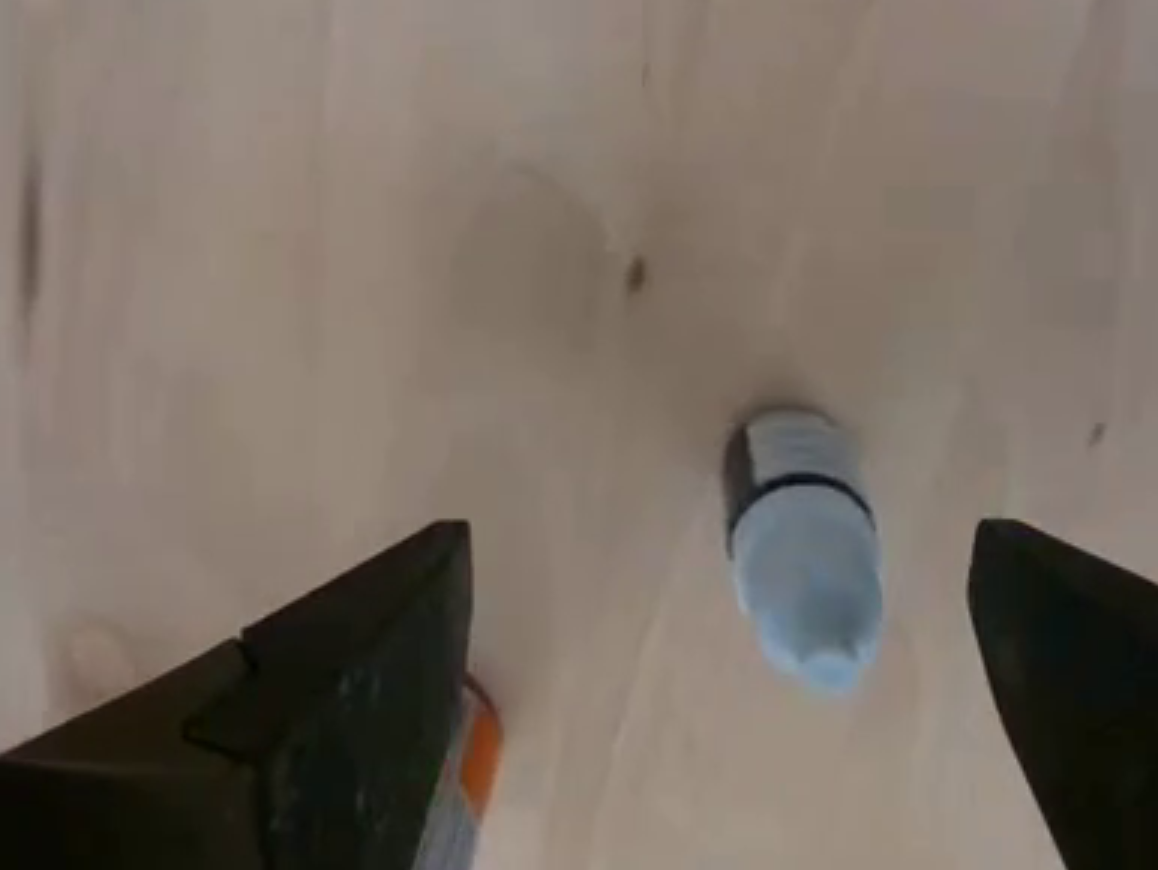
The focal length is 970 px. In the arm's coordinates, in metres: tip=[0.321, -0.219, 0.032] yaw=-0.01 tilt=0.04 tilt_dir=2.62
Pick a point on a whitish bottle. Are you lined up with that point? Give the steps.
Whitish bottle: pixel (799, 538)
Spot straight below the gripper: (679, 443)
Error right in the picture ~ 0.013 m
Error up in the picture ~ -0.002 m
Picture right, in the arm's axes = (cos(yaw), sin(yaw)) = (cos(-0.01), sin(-0.01)) = (1.000, -0.010)
Picture up, in the arm's axes = (-sin(yaw), cos(yaw)) = (0.010, 1.000)
Move = error right * picture right + error up * picture up = 0.013 * (1.000, -0.010) + (-0.002) * (0.010, 1.000) = (0.013, -0.002) m
New position = tip + move = (0.321, -0.219) + (0.013, -0.002) = (0.334, -0.221) m
Length of the move = sqrt(0.013**2 + (-0.002)**2) = 0.013 m
Lined up (within 0.02 m)? 0.013 < 0.02, so yes
